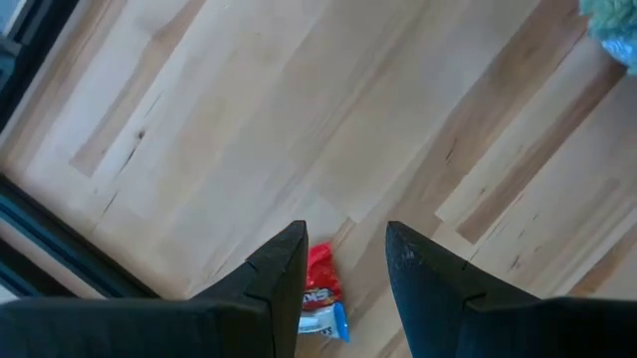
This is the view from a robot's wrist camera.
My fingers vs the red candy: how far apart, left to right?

Left by 0.9 centimetres.

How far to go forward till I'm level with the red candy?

~12.9 centimetres.

